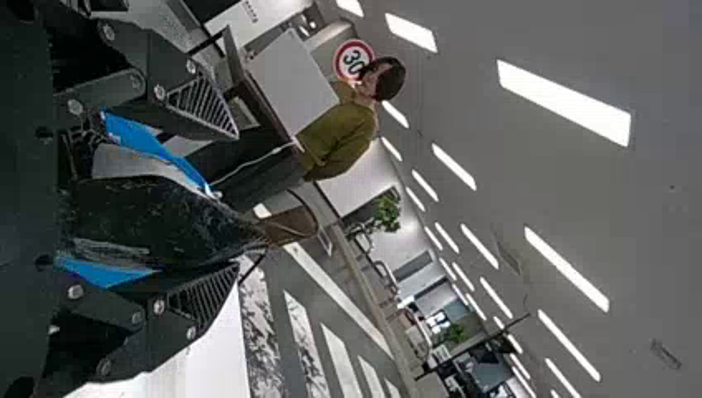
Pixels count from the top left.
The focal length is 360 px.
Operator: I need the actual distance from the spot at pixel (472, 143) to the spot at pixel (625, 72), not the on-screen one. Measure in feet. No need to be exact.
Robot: 9 feet.
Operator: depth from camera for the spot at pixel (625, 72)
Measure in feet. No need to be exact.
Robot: 7 feet.
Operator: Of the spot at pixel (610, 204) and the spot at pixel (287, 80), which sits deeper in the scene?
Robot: The spot at pixel (610, 204).
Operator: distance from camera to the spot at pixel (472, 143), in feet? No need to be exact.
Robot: 16 feet.
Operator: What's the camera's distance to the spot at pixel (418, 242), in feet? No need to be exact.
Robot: 25 feet.
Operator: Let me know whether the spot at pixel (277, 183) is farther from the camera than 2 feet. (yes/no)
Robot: Yes.
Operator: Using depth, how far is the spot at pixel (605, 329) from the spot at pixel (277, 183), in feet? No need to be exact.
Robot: 15 feet.
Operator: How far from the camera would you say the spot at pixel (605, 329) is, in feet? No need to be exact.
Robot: 14 feet.
